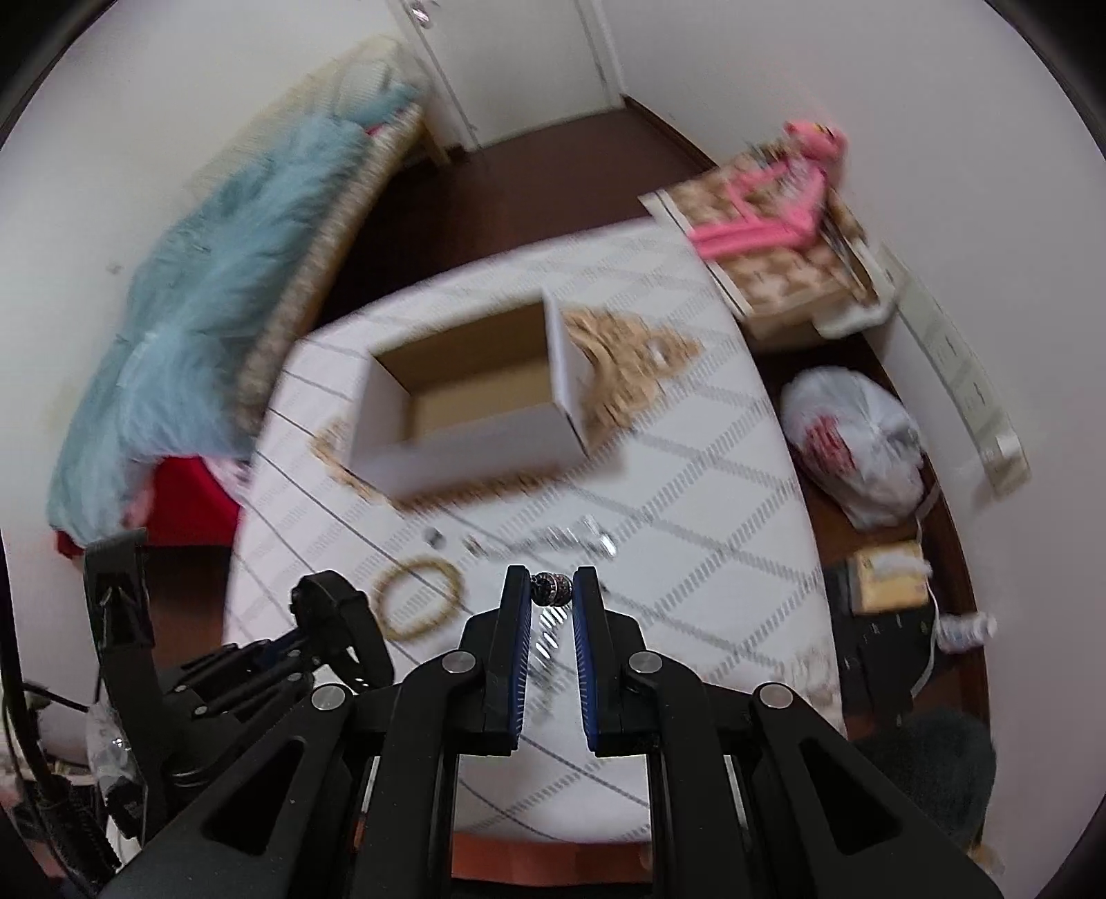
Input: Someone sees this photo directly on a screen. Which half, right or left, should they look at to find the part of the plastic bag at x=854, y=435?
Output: Right
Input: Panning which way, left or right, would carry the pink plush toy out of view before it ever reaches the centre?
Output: Left
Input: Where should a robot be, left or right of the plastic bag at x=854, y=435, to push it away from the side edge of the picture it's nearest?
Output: Right
